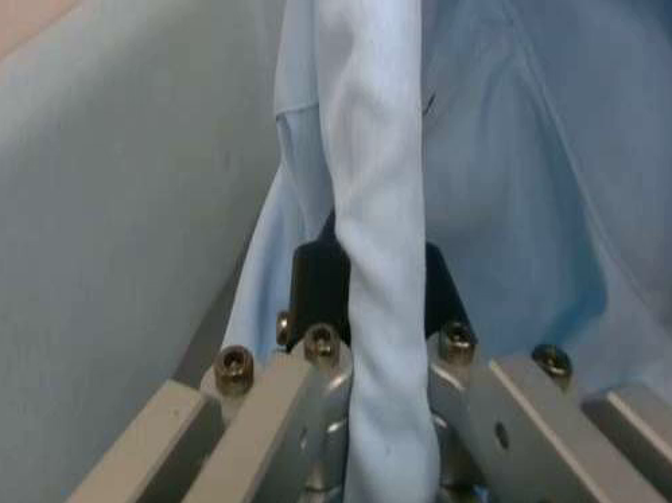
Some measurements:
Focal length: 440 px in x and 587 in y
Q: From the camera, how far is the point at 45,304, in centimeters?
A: 49.1 centimeters.
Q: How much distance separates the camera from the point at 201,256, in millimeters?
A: 733 millimeters.
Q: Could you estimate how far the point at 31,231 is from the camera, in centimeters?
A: 46.6 centimeters.
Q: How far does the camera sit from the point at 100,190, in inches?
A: 21.3 inches.
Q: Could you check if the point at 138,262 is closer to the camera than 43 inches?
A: Yes.
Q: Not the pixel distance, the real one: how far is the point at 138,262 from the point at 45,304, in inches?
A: 5.5 inches.
